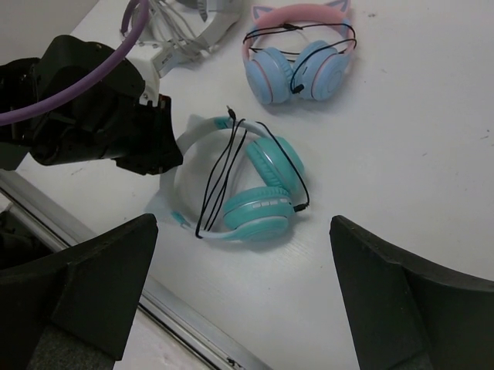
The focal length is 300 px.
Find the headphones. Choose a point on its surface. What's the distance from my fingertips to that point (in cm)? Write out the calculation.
Where the fingertips would meet: at (241, 221), depth ≈ 14.9 cm
Headphones: at (314, 77), depth ≈ 41.4 cm
Ahead = object depth − fingertip depth = 41.4 − 14.9 = 26.5 cm
Right of the fingertips ≈ 8.9 cm
Down from the fingertips ≈ -16.3 cm
Distance = √(ahead² + right² + down²) = √(26.5² + 8.9² + (-16.3)²) = 32.4 cm
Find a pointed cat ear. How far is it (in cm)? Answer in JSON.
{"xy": [259, 11], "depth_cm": 52.8}
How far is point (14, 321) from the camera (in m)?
0.063
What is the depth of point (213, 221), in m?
0.439
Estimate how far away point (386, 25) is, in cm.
49.8
